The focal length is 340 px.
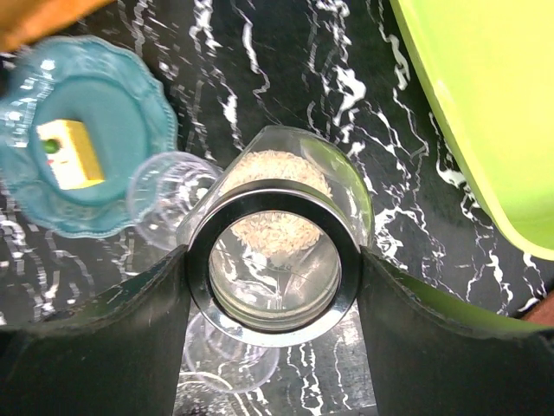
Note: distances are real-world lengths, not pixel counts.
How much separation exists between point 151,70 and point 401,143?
27.3 cm

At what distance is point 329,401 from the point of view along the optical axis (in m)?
0.386

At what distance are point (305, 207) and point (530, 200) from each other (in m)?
0.323

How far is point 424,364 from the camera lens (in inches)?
3.09

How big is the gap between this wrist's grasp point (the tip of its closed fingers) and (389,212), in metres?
0.238

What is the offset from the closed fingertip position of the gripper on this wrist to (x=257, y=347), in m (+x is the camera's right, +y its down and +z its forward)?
(-0.024, 0.135, 0.235)

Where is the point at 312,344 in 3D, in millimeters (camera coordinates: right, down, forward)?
(36, 149, 380)

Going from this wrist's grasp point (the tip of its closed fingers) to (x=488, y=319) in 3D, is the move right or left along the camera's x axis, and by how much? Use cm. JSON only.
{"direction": "right", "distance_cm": 4.6}

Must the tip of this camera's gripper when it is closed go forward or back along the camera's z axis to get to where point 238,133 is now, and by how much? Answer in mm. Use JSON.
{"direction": "forward", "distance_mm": 209}

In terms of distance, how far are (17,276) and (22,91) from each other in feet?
0.691

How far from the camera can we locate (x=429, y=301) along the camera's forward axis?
0.086 m

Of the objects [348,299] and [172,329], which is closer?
[172,329]

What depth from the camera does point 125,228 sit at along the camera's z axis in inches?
14.89

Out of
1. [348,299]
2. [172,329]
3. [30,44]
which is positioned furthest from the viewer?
[30,44]

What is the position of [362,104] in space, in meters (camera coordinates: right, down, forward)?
(0.084, -0.109, 0.345)

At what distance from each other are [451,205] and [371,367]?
10.90 inches

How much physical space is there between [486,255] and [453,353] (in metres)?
0.343

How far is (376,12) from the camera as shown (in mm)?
334

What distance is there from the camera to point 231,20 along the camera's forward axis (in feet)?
1.131

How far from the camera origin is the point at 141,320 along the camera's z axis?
0.088 m

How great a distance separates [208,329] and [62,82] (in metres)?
0.310

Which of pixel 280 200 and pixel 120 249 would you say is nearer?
pixel 280 200

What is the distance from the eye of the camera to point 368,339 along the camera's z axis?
0.414 ft

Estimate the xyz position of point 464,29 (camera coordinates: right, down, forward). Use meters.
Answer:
(0.178, -0.176, 0.324)

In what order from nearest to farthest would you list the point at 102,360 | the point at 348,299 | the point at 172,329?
the point at 102,360, the point at 172,329, the point at 348,299

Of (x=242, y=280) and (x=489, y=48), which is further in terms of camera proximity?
(x=489, y=48)

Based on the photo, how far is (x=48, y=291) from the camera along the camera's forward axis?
1.297 ft
